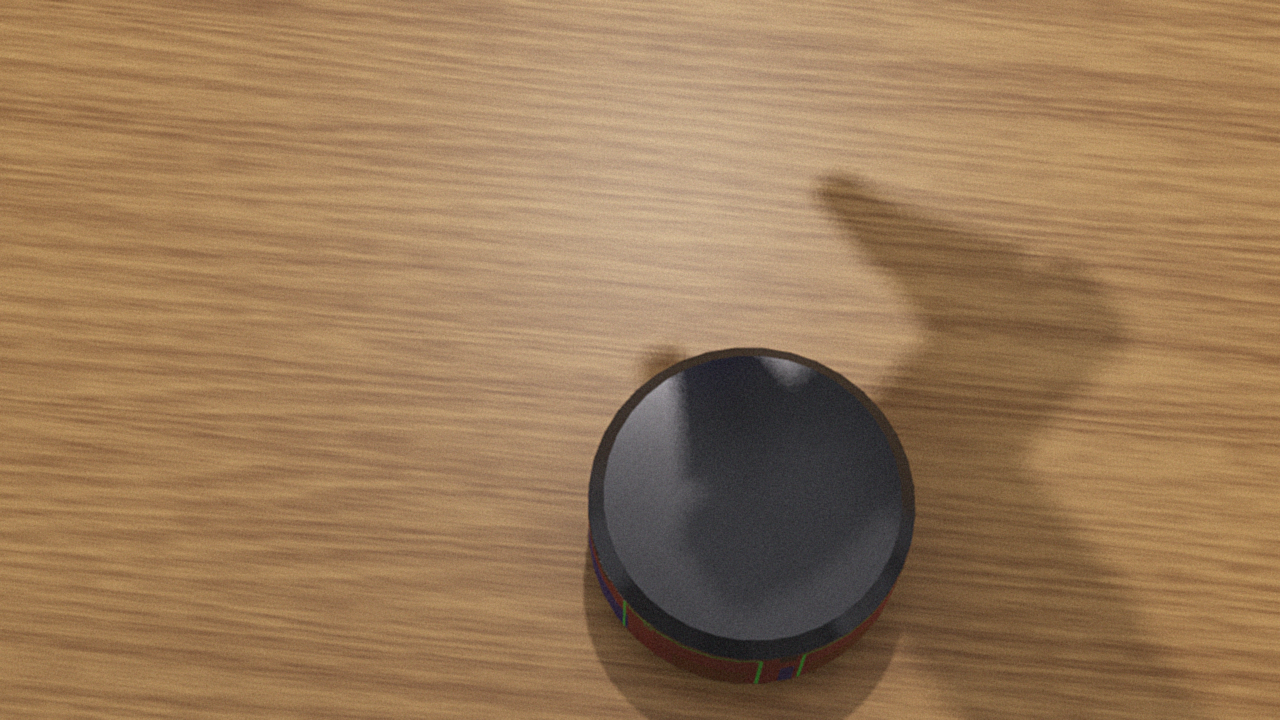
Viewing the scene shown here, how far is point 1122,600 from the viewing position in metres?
0.60

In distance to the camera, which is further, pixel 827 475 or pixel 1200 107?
pixel 1200 107

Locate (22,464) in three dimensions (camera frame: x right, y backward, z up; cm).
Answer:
(-16.9, -61.3, -2.9)

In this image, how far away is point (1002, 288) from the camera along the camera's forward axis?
636 millimetres

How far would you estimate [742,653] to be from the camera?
56.3cm

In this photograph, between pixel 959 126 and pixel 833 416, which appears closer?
pixel 833 416

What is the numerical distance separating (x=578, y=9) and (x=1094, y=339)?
180 mm

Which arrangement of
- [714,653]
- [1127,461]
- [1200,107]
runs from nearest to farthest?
1. [714,653]
2. [1127,461]
3. [1200,107]

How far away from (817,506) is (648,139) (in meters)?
0.14

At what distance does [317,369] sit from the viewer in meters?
0.62

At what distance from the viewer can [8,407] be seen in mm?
619

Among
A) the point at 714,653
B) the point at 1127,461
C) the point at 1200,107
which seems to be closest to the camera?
the point at 714,653

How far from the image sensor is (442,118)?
653 millimetres

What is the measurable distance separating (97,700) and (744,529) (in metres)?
0.18

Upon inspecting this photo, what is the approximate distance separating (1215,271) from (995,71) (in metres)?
0.09

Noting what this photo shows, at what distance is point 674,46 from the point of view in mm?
662

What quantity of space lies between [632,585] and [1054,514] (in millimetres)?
124

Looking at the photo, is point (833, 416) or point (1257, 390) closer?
point (833, 416)

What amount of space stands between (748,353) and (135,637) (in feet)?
0.59

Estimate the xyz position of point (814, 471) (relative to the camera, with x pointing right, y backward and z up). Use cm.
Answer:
(4.5, -57.8, -2.9)

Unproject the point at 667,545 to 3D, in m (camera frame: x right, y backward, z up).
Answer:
(0.007, -0.570, -0.047)

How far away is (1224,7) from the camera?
2.197 feet

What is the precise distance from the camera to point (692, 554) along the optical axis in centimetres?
56.9
